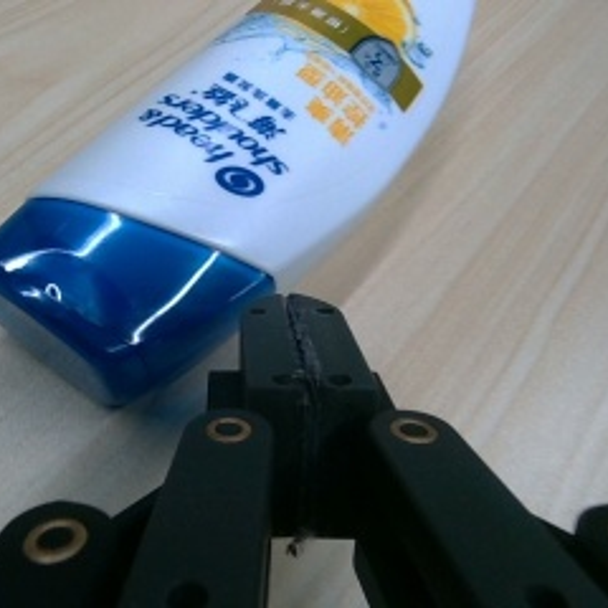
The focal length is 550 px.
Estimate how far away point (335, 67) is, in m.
0.135
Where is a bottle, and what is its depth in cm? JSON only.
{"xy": [188, 216], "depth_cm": 11.0}
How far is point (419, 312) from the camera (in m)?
0.146
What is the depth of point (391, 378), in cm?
13.6
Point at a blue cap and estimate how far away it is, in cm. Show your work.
Location: (120, 297)
Edge pixels: (34, 200), (195, 361)
Span in the image = √((195 − 34)² + (361 − 200)²) = 228 px
True span ≈ 4.6 cm
Distance = focal length × true span / span in the image = 550 × 4.6 / 228 = 11.1 cm
